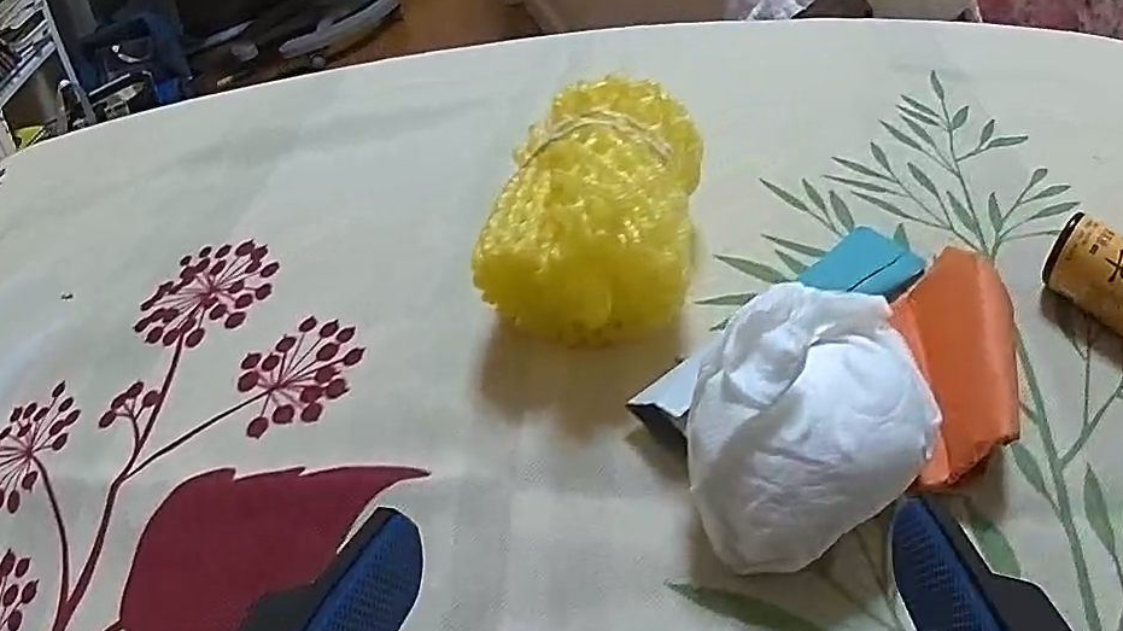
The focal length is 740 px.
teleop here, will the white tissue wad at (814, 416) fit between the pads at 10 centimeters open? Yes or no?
Yes.

